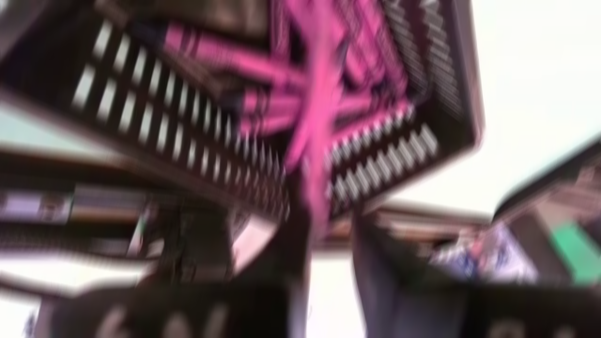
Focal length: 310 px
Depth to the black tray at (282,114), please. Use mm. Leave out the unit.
168
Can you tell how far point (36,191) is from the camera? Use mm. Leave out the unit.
140
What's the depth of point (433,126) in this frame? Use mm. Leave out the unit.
173
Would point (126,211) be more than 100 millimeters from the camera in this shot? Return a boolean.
True
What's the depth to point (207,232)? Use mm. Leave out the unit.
166
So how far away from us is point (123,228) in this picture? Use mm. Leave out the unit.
174
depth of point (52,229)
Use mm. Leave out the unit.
158
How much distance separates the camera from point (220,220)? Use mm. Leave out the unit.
177
